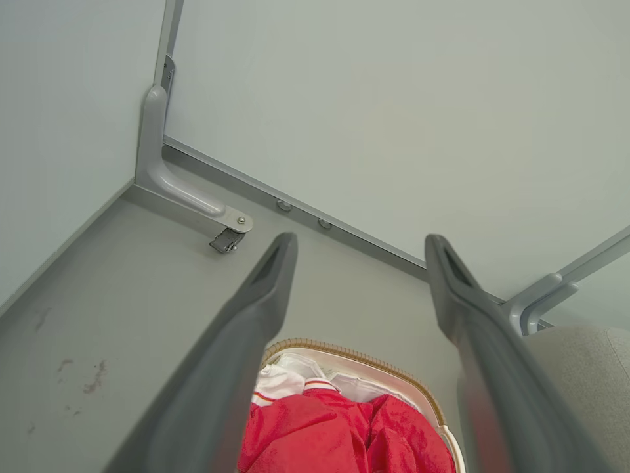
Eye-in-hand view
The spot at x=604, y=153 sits 51.6 centimeters from the camera.
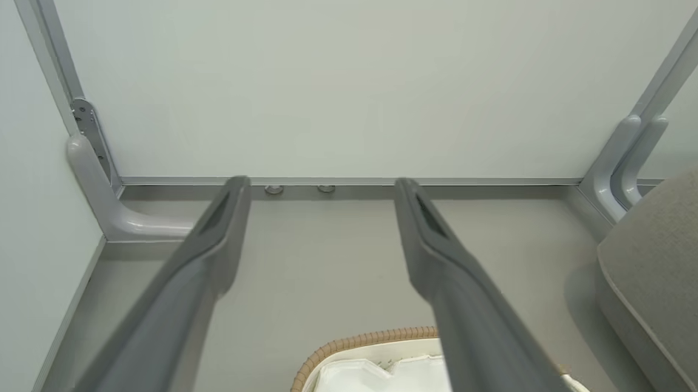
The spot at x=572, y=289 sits 68.1 centimeters from the camera.
